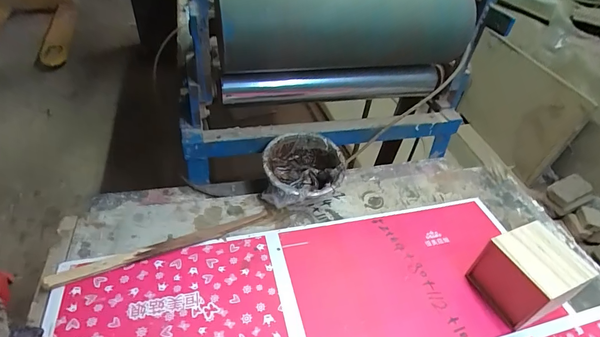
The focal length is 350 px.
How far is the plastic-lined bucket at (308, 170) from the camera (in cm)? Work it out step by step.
Opposite edges: (263, 168), (346, 168)
Physical size ≈ 20.3 cm
Apparent size = 346 - 263 = 83 px
Distance from the camera = focal length · physical size / apparent size = 350 · 20.3 / 83 = 85.6 cm
